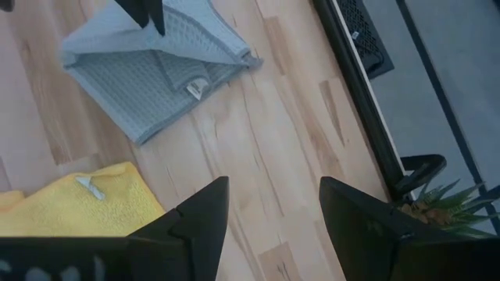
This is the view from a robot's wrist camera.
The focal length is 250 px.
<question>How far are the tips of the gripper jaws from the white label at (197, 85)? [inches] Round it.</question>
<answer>10</answer>
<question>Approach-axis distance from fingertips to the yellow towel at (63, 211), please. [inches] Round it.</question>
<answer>5</answer>
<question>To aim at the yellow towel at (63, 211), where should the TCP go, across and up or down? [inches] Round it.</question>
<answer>left 8, then down 4</answer>
